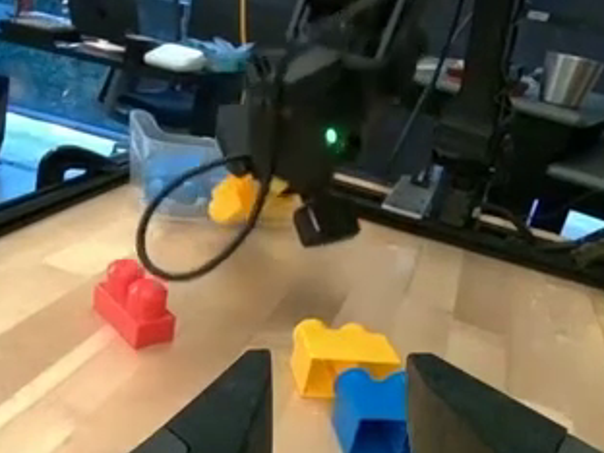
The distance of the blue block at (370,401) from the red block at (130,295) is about 17.5 centimeters.
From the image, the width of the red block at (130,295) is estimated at 4.3 centimeters.
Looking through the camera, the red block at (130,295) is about 42.7 centimeters away.
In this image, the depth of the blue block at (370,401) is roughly 36.7 centimeters.
